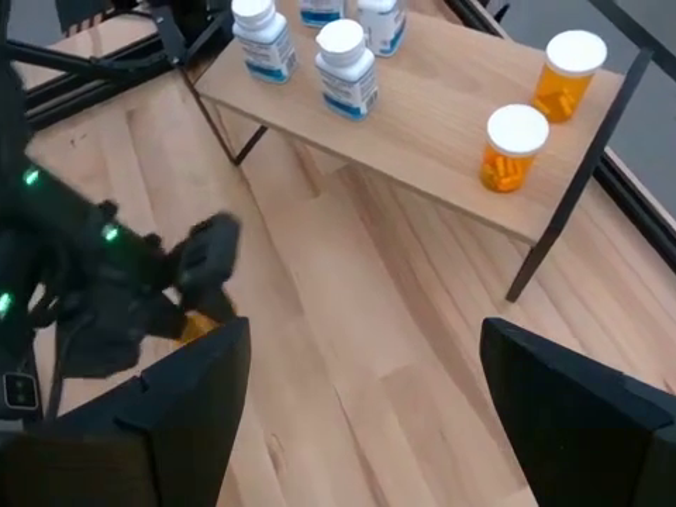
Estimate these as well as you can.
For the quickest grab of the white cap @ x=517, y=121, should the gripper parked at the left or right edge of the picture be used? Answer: right
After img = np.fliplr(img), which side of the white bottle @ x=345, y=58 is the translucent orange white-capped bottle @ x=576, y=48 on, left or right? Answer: left
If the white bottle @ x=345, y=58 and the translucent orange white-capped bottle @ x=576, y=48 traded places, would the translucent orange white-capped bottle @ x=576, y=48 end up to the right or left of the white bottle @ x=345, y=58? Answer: left
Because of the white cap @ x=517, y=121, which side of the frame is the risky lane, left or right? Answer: right
